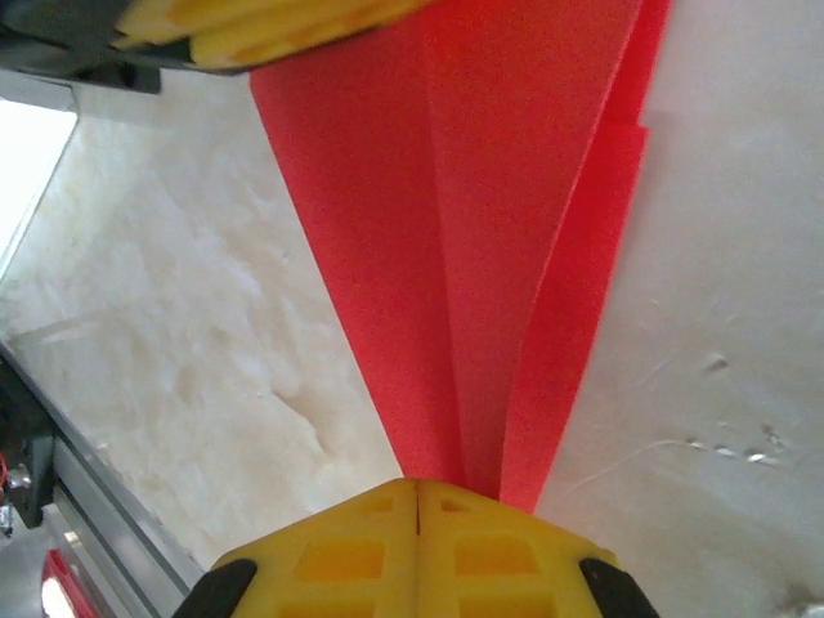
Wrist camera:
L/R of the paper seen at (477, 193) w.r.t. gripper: Right.
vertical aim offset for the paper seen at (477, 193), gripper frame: 0.052 metres up.
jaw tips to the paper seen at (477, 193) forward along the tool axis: 0.024 metres.
